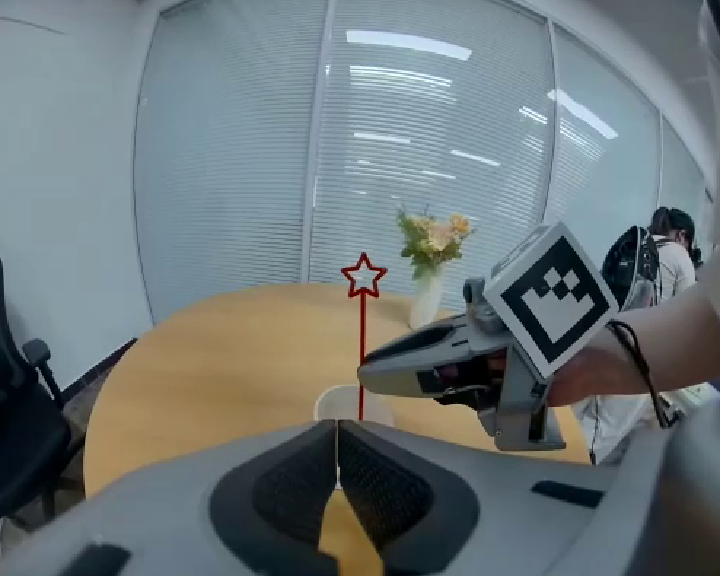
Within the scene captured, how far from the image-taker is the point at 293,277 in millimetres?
1046

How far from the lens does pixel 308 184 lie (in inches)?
35.91

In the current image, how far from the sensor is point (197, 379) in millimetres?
293

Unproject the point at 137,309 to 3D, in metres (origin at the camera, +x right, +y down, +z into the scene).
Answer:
(-1.549, 0.112, 1.094)

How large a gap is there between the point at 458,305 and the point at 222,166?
53.04 inches

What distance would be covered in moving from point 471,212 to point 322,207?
662 millimetres

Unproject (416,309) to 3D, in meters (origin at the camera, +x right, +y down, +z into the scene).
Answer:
(0.155, 0.058, 0.601)

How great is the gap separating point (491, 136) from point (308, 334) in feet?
3.67

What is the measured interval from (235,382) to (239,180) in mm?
975

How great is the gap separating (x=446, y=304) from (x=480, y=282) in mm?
961

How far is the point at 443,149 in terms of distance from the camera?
86.6 cm

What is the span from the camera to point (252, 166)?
2.934 feet

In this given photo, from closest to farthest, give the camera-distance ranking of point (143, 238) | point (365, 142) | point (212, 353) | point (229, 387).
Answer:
point (229, 387) → point (212, 353) → point (365, 142) → point (143, 238)

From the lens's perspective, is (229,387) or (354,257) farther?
(354,257)

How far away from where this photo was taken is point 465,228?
50.7 cm

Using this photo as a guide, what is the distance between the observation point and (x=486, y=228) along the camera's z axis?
0.96 meters

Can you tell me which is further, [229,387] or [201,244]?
[201,244]

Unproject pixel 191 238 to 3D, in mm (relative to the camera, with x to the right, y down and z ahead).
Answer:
(-905, -295, 997)

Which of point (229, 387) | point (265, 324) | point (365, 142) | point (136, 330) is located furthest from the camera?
point (136, 330)

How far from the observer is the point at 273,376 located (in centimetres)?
34.5

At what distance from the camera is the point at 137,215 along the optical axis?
3.109ft

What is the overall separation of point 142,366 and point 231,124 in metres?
1.10

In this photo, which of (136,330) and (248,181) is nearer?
(248,181)
